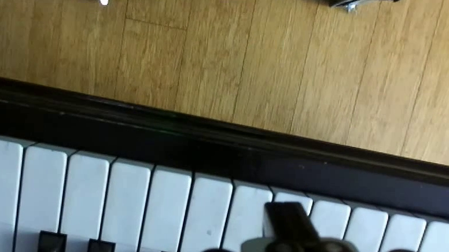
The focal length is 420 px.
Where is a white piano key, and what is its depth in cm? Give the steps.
Location: (163, 215)
Edge pixels: (142, 228), (179, 235)
Size in pixels = √((179 - 142)² + (235 - 228)²) = 38 px
True size ≈ 2.2 cm
Depth = focal length · true size / size in pixels = 420 · 2.2 / 38 = 24.3 cm
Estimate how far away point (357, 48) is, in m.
0.941
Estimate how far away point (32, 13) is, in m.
0.900
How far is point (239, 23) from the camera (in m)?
0.918
